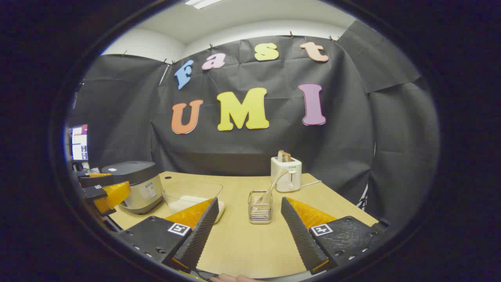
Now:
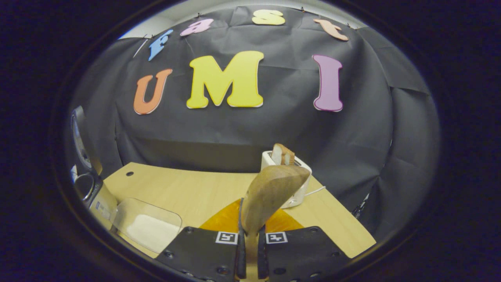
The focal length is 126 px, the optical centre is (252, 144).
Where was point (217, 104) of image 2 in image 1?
[239, 127]
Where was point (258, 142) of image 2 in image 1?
[268, 151]
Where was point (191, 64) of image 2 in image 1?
[218, 98]
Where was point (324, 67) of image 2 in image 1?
[307, 93]
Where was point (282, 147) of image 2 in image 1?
[282, 151]
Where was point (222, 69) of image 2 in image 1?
[240, 103]
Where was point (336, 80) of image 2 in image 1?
[317, 101]
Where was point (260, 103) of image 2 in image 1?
[267, 125]
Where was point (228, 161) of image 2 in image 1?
[248, 167]
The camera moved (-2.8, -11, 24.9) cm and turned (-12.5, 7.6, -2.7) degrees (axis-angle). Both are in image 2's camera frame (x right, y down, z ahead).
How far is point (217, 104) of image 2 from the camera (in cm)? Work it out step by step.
Same point in image 1: (239, 127)
Lens distortion: too large to triangulate
Estimated depth ≈ 52.5 cm
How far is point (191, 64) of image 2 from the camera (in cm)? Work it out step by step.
Same point in image 1: (218, 98)
Lens distortion: too large to triangulate
Estimated depth ≈ 47.7 cm
